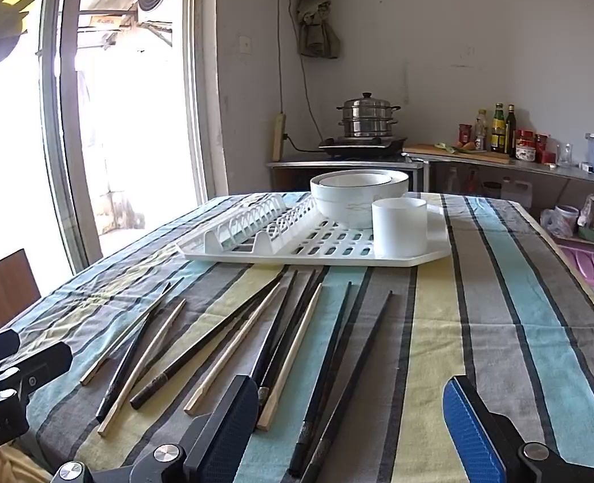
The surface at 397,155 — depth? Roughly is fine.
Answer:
about 1.50 m
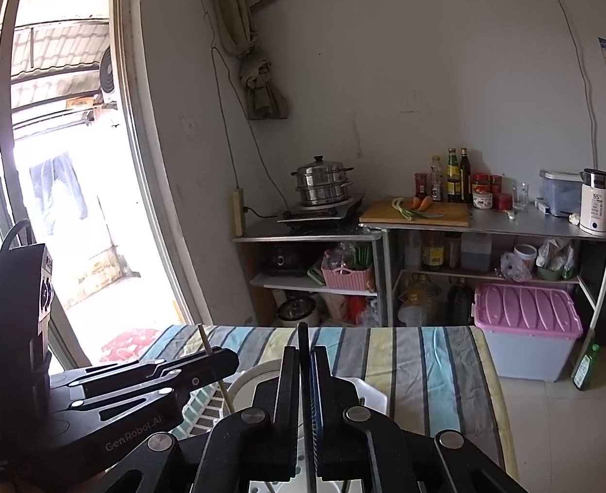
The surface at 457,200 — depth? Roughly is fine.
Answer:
about 1.30 m
